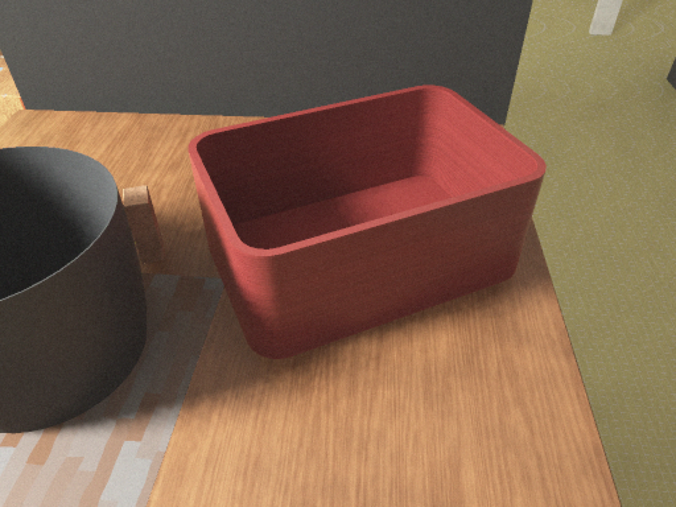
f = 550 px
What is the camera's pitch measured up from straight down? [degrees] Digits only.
48
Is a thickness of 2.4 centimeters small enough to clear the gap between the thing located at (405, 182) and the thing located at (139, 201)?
Yep
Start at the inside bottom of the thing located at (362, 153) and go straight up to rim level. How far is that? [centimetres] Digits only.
12.8
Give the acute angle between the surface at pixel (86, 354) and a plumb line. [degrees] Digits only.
4
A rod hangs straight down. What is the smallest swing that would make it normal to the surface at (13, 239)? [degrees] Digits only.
84
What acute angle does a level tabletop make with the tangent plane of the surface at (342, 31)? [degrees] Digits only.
90
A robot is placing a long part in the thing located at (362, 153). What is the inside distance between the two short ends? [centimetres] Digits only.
30.4
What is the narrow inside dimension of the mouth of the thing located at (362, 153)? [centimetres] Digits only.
20.1
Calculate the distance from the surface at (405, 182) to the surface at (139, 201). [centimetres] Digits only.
34.2
